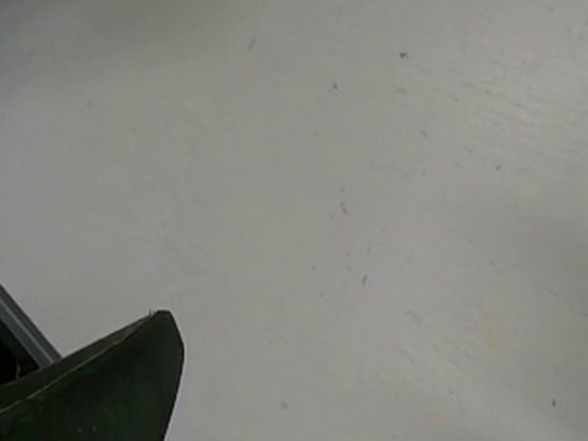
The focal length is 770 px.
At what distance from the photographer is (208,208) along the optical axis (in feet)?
1.278

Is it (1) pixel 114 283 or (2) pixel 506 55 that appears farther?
(1) pixel 114 283

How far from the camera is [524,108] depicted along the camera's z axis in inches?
10.61

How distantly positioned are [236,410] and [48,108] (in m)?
0.274

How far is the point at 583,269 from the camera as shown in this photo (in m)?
0.241

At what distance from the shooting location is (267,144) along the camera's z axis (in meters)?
0.367

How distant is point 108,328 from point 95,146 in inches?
4.47

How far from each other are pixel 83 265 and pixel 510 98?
0.926ft

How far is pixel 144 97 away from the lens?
0.451 m

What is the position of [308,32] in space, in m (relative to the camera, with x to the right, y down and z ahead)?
(0.008, -0.087, 0.361)

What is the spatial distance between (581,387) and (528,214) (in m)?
0.062

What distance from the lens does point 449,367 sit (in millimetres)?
271

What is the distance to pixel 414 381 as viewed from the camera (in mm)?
281

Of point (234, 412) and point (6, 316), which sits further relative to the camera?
point (6, 316)

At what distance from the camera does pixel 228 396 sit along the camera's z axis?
35.3 cm

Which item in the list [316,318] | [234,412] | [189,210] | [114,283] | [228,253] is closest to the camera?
[316,318]

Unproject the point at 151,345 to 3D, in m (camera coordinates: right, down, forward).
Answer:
(-0.024, 0.022, 0.139)

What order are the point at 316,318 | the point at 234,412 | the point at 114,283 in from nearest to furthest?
the point at 316,318
the point at 234,412
the point at 114,283

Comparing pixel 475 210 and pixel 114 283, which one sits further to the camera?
pixel 114 283

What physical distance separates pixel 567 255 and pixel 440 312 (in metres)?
0.054

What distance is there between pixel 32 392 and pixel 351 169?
0.231 metres

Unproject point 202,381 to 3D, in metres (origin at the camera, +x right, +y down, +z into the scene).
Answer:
(-0.042, 0.075, 0.368)

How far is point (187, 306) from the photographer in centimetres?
38.7
